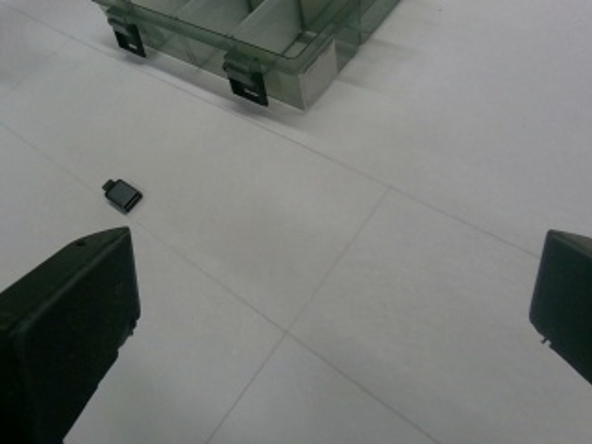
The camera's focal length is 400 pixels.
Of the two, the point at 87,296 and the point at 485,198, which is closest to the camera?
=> the point at 87,296
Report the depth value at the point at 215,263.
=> 21 cm
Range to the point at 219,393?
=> 18 cm
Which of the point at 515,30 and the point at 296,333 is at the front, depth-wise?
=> the point at 296,333
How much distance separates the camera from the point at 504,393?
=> 16 cm
